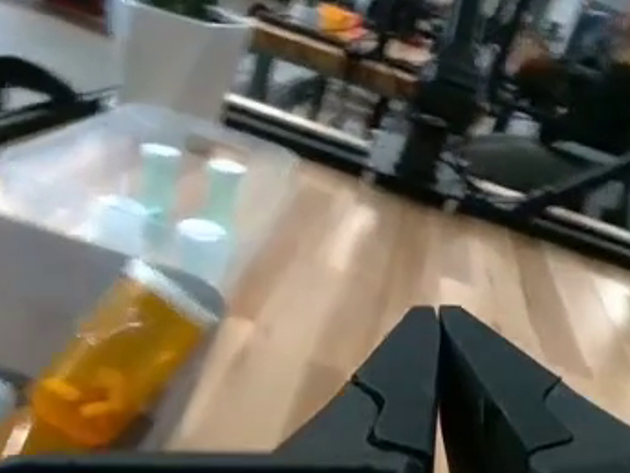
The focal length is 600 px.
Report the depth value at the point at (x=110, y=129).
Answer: Somewhere near 63.4 centimeters.
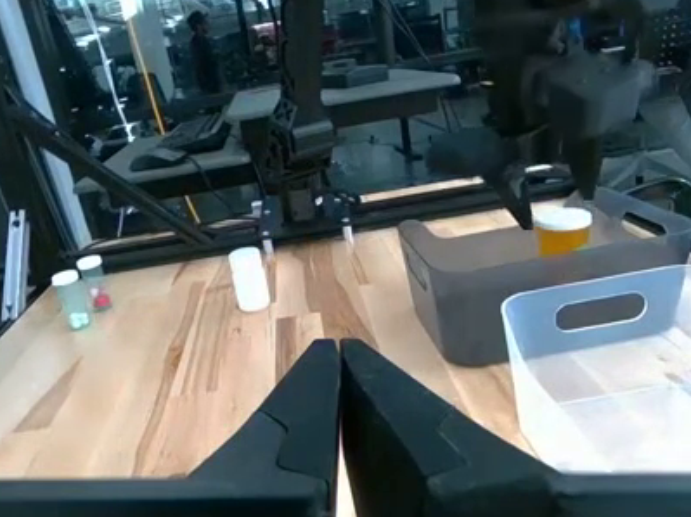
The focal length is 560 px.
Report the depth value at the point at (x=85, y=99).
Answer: Somewhere near 358.4 centimeters.
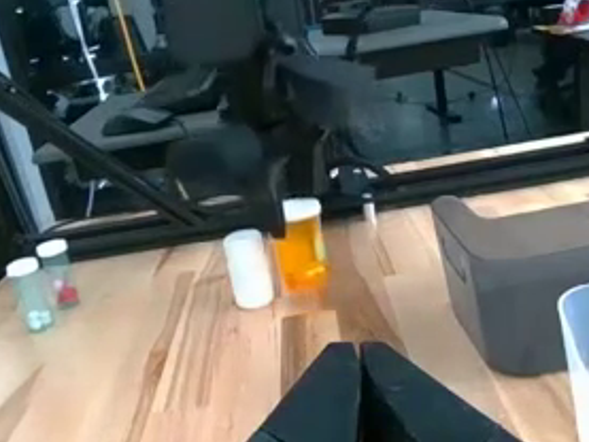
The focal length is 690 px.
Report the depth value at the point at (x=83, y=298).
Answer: Somewhere near 67.4 centimeters.
